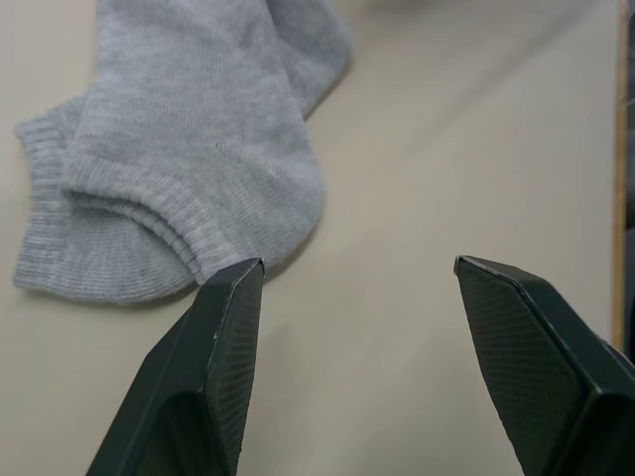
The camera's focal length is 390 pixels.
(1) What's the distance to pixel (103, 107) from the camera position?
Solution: 0.139 meters
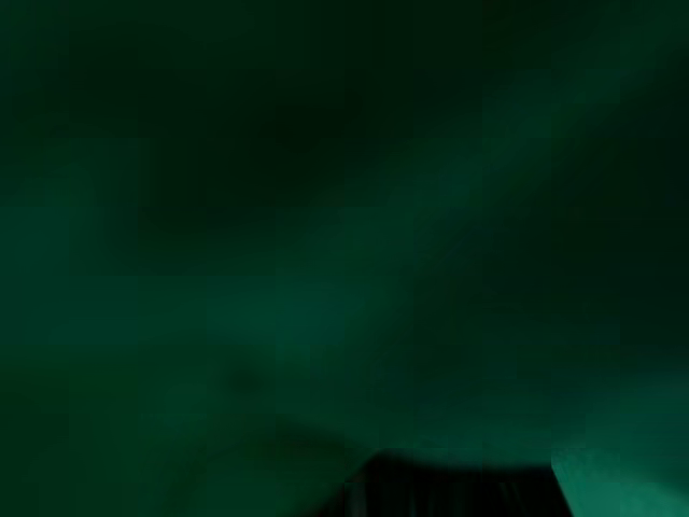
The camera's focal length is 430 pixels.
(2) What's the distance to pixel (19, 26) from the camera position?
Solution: 0.042 meters
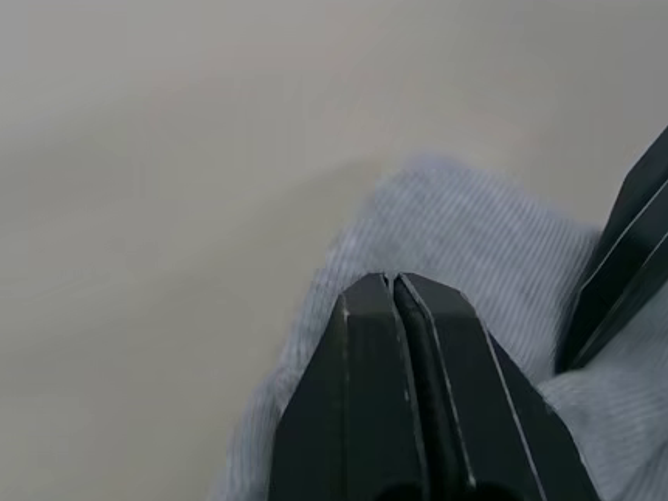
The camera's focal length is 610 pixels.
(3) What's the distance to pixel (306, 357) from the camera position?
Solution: 0.093 meters
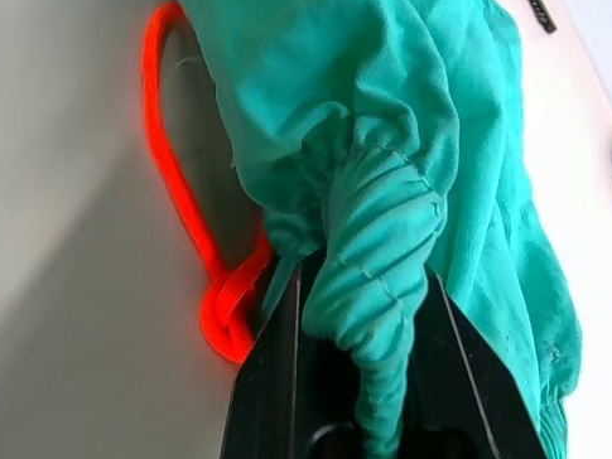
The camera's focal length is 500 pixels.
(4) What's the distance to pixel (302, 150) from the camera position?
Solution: 0.093 meters
